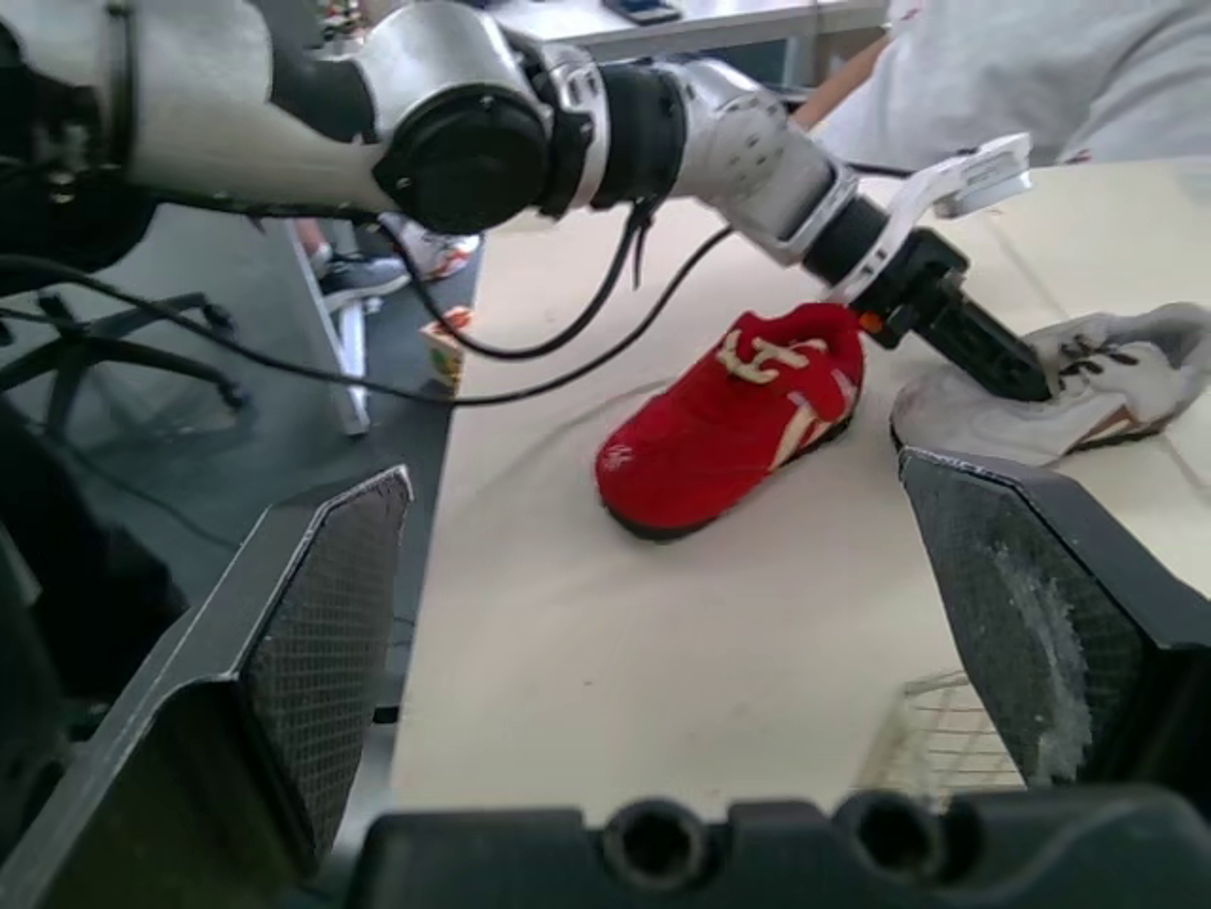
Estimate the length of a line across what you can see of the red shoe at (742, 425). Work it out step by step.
Real size ≈ 7.0 cm
Opposite edges: (689, 367), (779, 465)
Size in the image = √((779 - 689)² + (465 - 367)²) = 133 px
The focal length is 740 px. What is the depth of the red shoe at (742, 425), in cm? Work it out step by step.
Depth = focal length × real size / size in the image = 740 × 7.0 / 133 = 38.9 cm
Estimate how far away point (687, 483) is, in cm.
34.3
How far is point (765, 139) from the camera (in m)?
0.344
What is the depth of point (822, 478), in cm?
38.7
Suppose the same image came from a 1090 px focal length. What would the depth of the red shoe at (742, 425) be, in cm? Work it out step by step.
Depth = focal length × real size / size in the image = 1090 × 7.0 / 133 = 57.4 cm
